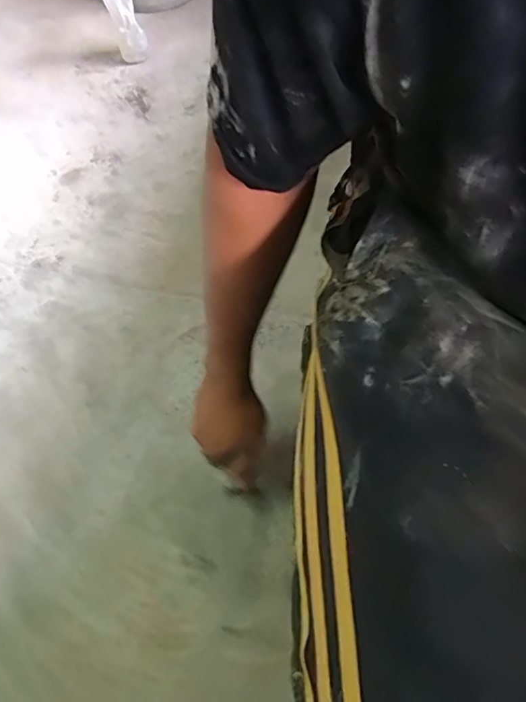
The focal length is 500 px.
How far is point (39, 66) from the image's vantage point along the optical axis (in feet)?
3.96

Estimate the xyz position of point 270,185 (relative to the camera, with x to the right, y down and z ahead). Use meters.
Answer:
(0.005, -0.116, 0.339)

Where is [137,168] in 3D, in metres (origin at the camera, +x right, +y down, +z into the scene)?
(-0.260, -0.378, 0.993)

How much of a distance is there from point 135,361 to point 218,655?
1.328 feet

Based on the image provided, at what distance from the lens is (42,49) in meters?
1.24

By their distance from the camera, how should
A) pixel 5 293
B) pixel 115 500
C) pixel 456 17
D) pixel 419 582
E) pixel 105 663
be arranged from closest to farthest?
pixel 456 17 < pixel 419 582 < pixel 105 663 < pixel 115 500 < pixel 5 293

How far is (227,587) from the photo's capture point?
1.976 ft

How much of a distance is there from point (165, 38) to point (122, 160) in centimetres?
43.1

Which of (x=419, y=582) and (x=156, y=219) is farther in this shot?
(x=156, y=219)

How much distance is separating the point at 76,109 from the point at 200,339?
0.71 m

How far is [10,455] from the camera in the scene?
70.9 centimetres

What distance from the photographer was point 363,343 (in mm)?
263

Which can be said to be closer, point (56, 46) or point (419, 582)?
point (419, 582)

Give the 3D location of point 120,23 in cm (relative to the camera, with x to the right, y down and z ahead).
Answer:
(-33.2, -76.0, 108.6)

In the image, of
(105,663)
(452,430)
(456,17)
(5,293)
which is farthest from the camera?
(5,293)

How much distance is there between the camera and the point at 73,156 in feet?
3.28

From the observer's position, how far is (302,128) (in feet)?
0.95

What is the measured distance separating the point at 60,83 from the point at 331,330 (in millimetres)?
1201

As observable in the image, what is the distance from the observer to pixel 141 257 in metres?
0.88

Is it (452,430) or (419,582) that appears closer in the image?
(419,582)

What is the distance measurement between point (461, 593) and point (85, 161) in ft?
3.43

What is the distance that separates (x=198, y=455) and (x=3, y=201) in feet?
2.23

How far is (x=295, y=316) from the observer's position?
79.1cm
